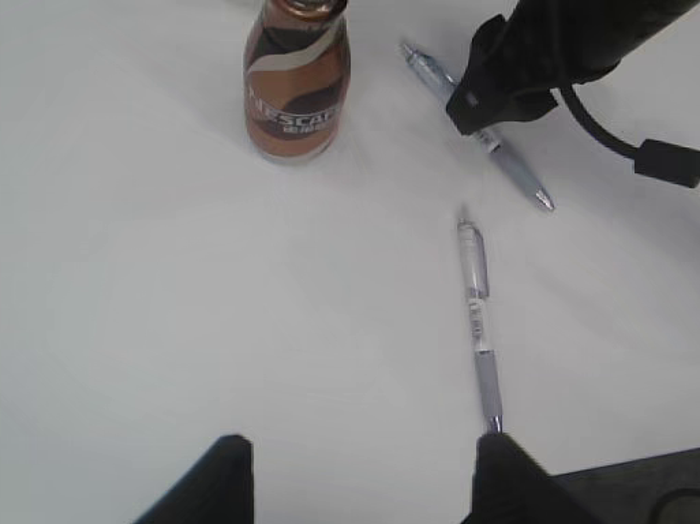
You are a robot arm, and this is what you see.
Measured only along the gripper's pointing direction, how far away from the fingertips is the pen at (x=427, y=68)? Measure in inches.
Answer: About 14.6 inches
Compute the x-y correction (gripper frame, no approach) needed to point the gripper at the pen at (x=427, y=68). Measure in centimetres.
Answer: Right 4.5 centimetres / up 5.9 centimetres
